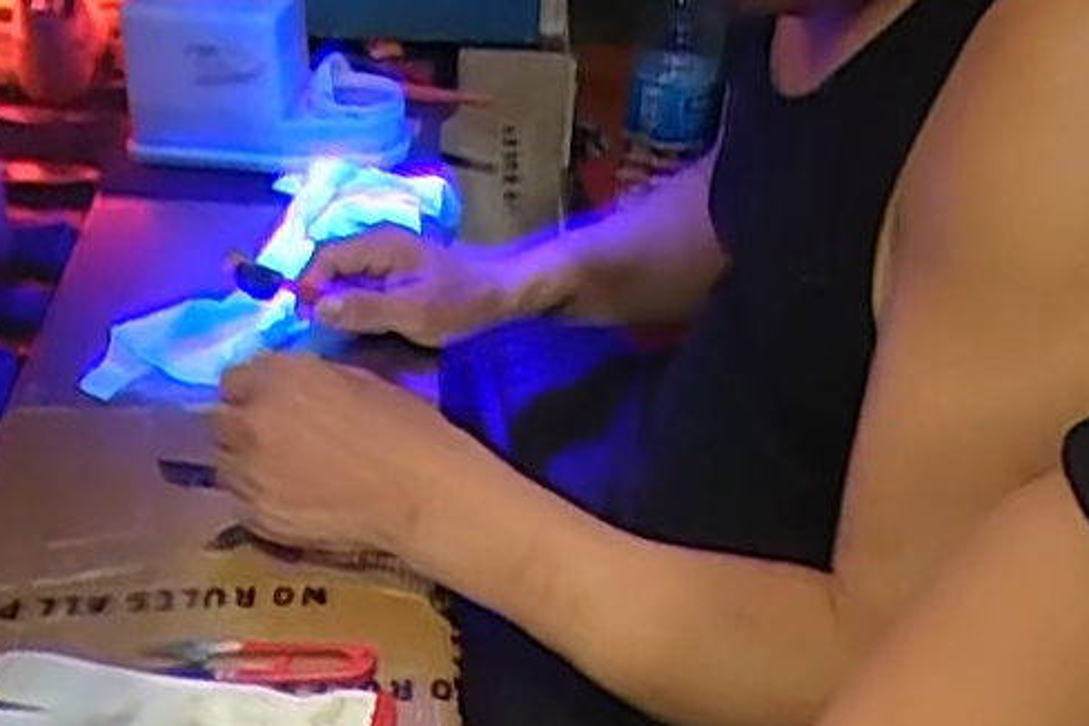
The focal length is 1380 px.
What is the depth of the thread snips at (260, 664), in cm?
60.9
